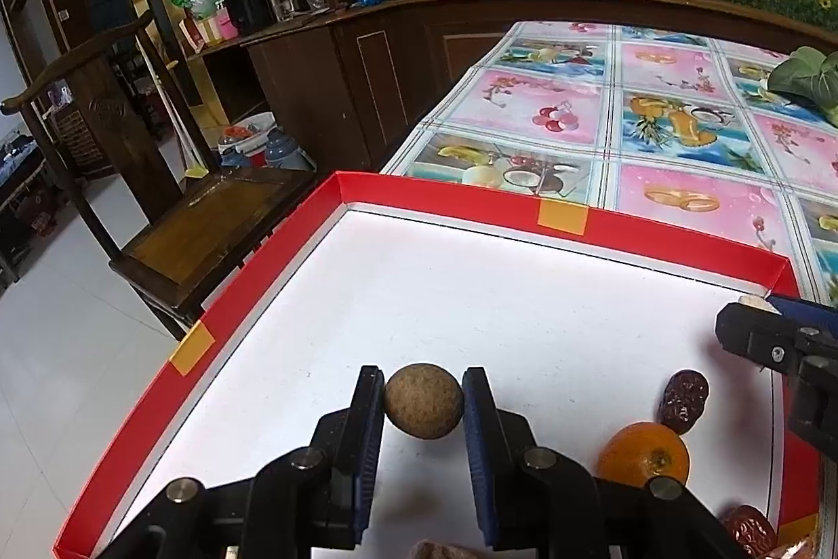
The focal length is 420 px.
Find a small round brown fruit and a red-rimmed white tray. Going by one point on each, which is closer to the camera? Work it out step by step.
Small round brown fruit: at (425, 400), depth ≈ 10.5 cm
Red-rimmed white tray: at (580, 309), depth ≈ 18.3 cm
Comparison: 10.5 < 18.3
Answer: small round brown fruit
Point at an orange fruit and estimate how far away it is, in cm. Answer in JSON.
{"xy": [643, 450], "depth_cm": 10.8}
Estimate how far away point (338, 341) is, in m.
0.189
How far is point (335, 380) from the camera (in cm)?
17.4
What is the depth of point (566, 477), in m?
0.070
